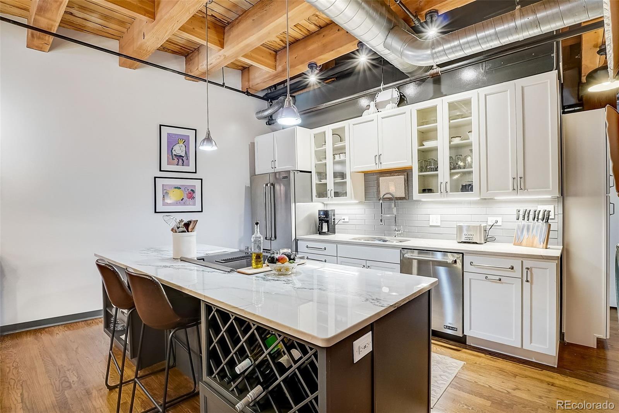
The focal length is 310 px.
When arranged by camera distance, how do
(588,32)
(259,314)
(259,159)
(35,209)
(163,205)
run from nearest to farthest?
(259,314), (588,32), (35,209), (163,205), (259,159)

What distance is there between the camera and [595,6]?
208 centimetres

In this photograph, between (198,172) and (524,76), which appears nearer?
(524,76)

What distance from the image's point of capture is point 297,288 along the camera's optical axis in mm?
1688

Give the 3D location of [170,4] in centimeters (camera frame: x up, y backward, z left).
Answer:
(187, -290, 128)

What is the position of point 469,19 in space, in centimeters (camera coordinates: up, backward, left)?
(192, -322, -165)

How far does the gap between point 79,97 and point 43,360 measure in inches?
111

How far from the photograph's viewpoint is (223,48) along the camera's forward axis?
12.1 feet

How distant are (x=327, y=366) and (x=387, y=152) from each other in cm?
306

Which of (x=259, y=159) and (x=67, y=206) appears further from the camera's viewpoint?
(x=259, y=159)

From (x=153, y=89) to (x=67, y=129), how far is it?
3.77ft

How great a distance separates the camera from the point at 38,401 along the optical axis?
2180mm

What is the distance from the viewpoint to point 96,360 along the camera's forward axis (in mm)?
2766

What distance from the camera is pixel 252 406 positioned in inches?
54.1

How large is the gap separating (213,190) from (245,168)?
70 cm

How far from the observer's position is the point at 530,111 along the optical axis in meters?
2.86

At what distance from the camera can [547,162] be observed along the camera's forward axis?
2.79m

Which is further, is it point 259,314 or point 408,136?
point 408,136

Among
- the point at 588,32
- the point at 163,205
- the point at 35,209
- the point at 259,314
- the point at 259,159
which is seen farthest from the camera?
the point at 259,159

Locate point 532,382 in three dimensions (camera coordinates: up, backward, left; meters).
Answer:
(-1.32, -2.34, -1.67)

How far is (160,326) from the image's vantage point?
1.85 meters

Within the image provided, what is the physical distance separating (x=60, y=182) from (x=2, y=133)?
2.24 ft

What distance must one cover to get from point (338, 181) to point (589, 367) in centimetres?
309
